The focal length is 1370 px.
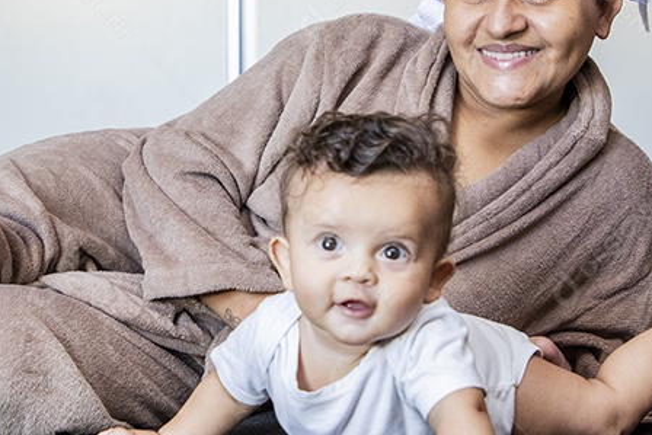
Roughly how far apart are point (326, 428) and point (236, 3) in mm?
2533

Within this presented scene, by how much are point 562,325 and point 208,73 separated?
84.7 inches

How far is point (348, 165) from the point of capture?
1205mm

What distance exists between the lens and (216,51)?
3717 millimetres

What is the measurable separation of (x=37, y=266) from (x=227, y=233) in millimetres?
241

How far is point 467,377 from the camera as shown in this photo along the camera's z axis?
1244 millimetres

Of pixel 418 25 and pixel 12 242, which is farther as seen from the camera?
pixel 418 25

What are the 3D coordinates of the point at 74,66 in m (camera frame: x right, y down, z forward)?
(-0.69, -0.42, 3.72)

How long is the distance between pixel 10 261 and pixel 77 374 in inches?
9.2

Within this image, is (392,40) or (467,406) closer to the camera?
(467,406)

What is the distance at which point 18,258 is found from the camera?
5.47 ft

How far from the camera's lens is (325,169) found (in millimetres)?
1216

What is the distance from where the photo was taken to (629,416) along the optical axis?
154 centimetres

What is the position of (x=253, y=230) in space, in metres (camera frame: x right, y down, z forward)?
(-0.09, 0.02, 1.74)

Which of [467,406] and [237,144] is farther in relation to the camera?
[237,144]

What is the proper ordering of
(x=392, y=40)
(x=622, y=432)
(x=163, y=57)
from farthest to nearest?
1. (x=163, y=57)
2. (x=392, y=40)
3. (x=622, y=432)

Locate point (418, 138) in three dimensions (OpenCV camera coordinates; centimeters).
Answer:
(8, -7, 123)

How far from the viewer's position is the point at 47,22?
12.2 ft

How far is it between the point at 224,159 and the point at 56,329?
0.36 m

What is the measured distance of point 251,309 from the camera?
1607 millimetres

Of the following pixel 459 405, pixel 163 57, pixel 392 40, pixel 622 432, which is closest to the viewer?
pixel 459 405

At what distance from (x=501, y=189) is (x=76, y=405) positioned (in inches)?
22.9

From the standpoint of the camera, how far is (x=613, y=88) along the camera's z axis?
3.70 meters
